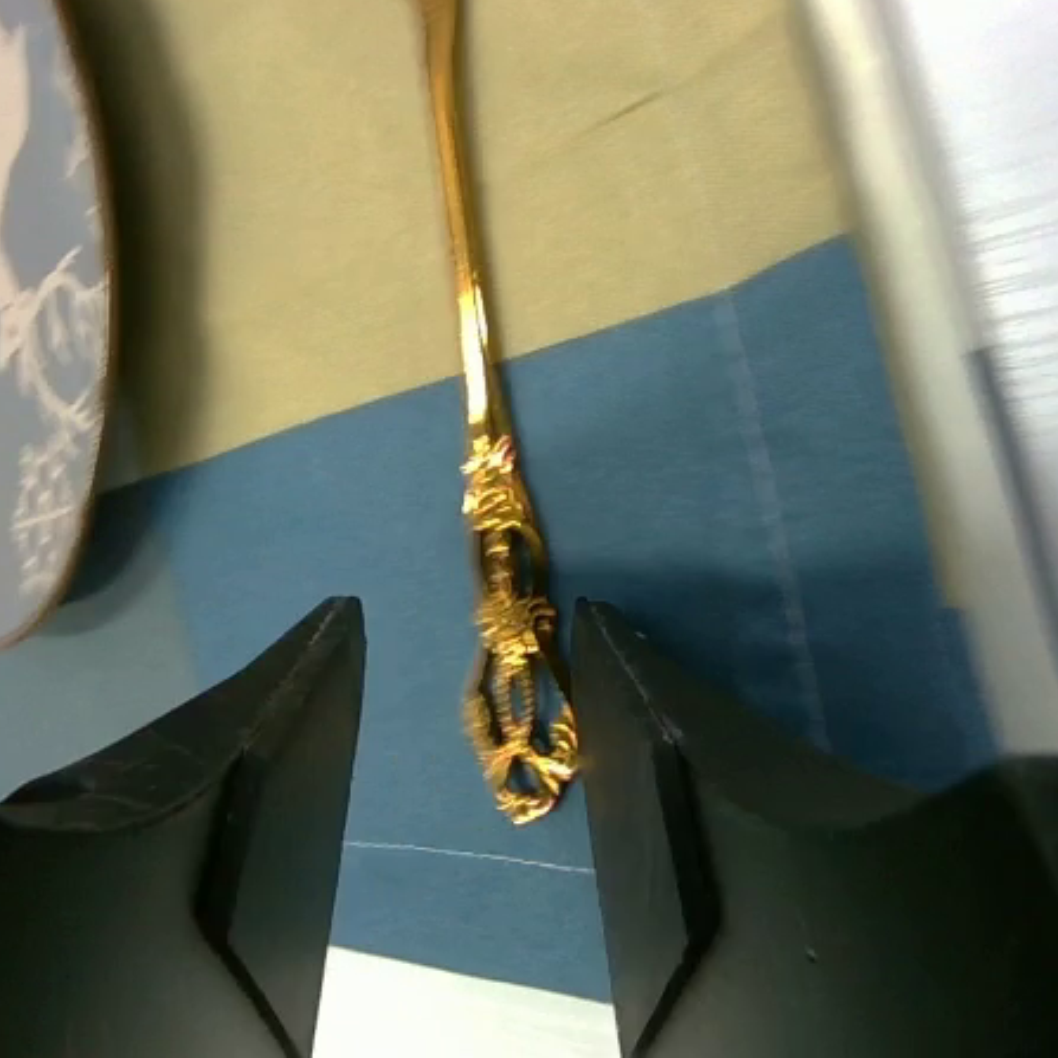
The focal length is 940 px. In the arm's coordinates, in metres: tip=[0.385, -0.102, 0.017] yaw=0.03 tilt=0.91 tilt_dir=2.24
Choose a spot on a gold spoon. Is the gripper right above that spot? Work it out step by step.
Gold spoon: pixel (529, 756)
Where the gripper would land: (499, 603)
Offset right in the picture ≈ 0.005 m
Offset up in the picture ≈ -0.026 m
Picture right, in the arm's axes = (cos(yaw), sin(yaw)) = (cos(0.03), sin(0.03)) = (1.000, 0.030)
Picture up, in the arm's axes = (-sin(yaw), cos(yaw)) = (-0.030, 1.000)
Move = offset right × picture right + offset up × picture up = 0.005 × (1.000, 0.030) + (-0.026) × (-0.030, 1.000) = (0.006, -0.026) m
Goal = tip + move = (0.385, -0.102) + (0.006, -0.026) = (0.391, -0.128) m
Distance to move = √(0.006² + (-0.026)²) = 0.027 m
Lined up (within 0.02 m)? 0.027 ≥ 0.02, so no
